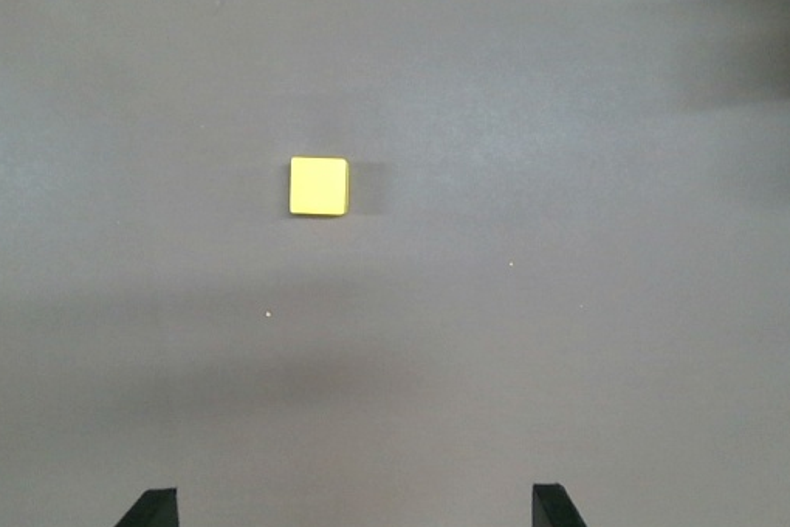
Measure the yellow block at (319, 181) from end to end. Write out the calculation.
Actual span ~ 5.0 cm
Edge pixels: (318, 214), (320, 158)
Span in pixels = sqrt((320 - 318)**2 + (214 - 158)**2) = 56 px
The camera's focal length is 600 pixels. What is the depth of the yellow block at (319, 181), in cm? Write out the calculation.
Distance from the camera = focal length * actual span / span in pixels = 600 * 5.0 / 56 = 53.6 cm
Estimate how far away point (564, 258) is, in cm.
58.9
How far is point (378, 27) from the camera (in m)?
0.561
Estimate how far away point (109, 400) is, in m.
0.610
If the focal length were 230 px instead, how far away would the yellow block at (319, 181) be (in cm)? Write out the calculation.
Distance from the camera = focal length * actual span / span in pixels = 230 * 5.0 / 56 = 20.5 cm
